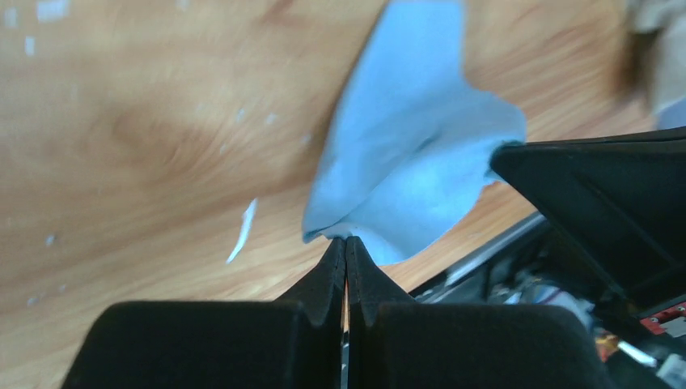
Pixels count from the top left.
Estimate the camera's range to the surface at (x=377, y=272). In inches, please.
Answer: I'd estimate 4.0 inches.
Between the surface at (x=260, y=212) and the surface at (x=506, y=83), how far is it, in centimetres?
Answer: Looks like 19.6 centimetres.
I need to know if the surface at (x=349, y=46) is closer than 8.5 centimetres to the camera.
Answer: No
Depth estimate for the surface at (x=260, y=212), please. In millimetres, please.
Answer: It's about 175 millimetres away.
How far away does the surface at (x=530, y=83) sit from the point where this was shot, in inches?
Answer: I'd say 10.5 inches.
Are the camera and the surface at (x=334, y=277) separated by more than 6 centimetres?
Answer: Yes
